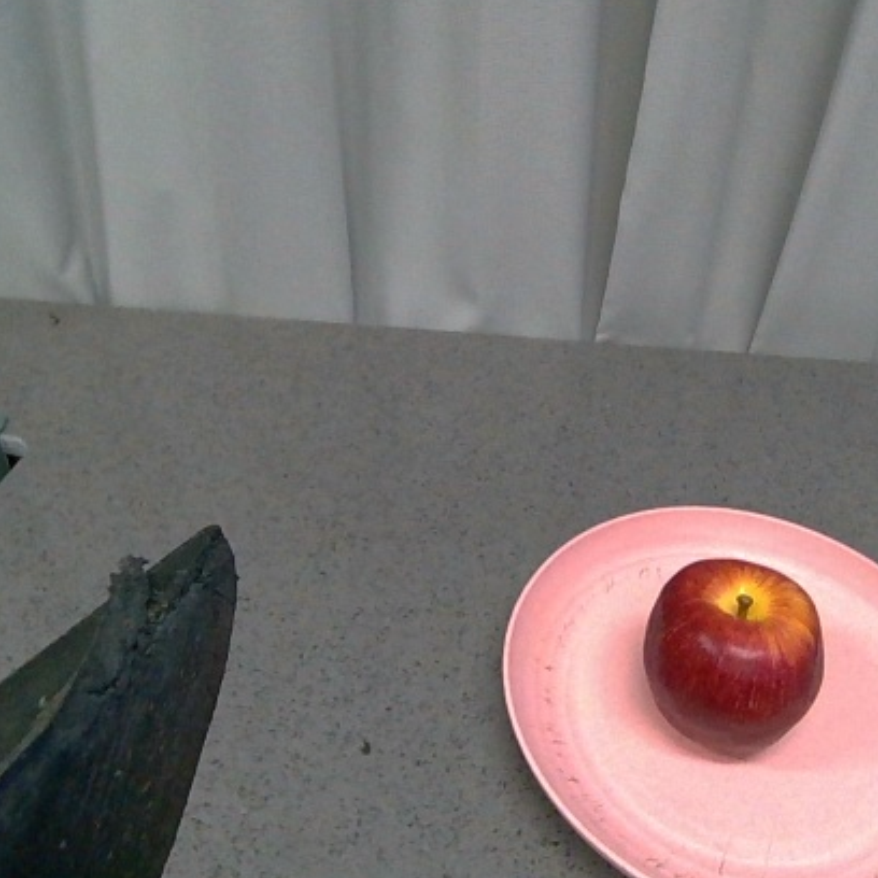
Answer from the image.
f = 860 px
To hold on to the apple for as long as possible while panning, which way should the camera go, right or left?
Right
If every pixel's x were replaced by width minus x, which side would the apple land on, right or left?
Left
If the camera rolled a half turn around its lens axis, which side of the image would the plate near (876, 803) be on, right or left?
Left
